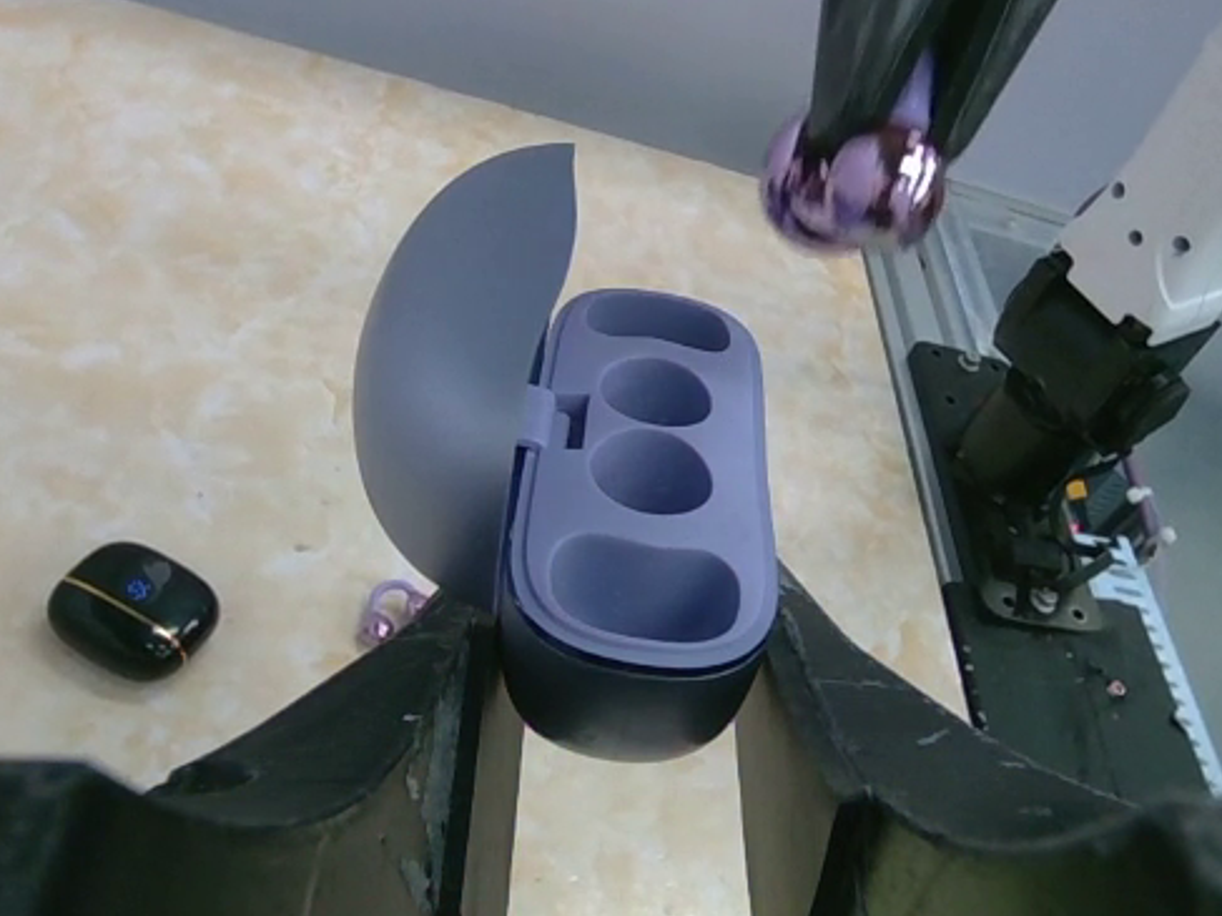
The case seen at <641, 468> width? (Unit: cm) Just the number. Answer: 5.8
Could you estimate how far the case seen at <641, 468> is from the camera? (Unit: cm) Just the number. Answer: 12.0
